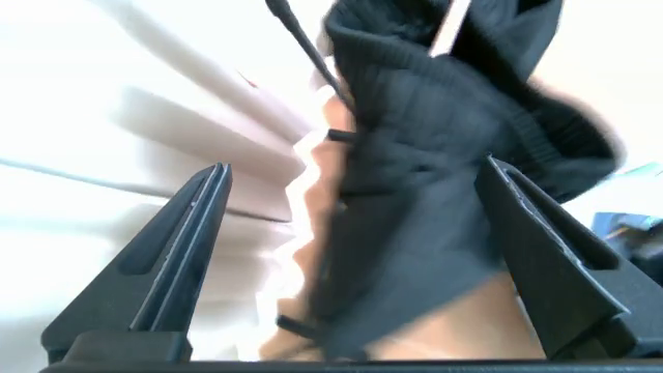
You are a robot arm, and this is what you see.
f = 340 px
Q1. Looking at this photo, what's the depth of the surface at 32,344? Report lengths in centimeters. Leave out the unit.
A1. 54.0

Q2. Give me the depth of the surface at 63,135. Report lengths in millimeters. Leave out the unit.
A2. 525

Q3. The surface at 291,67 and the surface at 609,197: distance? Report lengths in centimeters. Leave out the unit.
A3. 93.2

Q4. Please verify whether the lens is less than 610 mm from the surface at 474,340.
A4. No.

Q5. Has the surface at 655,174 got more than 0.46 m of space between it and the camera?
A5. Yes.

